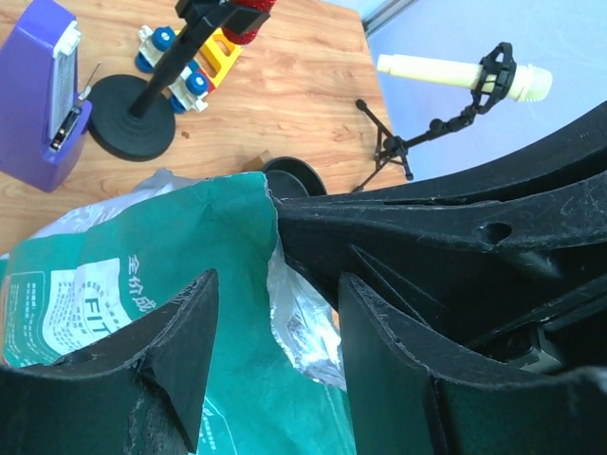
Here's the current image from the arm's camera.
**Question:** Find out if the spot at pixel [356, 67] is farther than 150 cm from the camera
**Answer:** Nope.

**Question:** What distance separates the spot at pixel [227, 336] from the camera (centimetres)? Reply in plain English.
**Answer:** Seen from the camera, the spot at pixel [227, 336] lies at a depth of 16.4 cm.

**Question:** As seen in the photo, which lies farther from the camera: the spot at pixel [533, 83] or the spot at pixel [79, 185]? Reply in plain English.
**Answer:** Out of the spot at pixel [533, 83] and the spot at pixel [79, 185], the one further from the camera is the spot at pixel [533, 83].

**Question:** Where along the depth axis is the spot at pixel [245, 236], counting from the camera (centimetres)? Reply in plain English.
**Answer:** The range from the camera to the spot at pixel [245, 236] is 14.7 cm.

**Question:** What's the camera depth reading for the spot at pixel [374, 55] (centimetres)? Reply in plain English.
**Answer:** Looking through the camera, the spot at pixel [374, 55] is about 93.1 cm away.

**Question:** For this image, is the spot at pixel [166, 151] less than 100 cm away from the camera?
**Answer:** Yep.

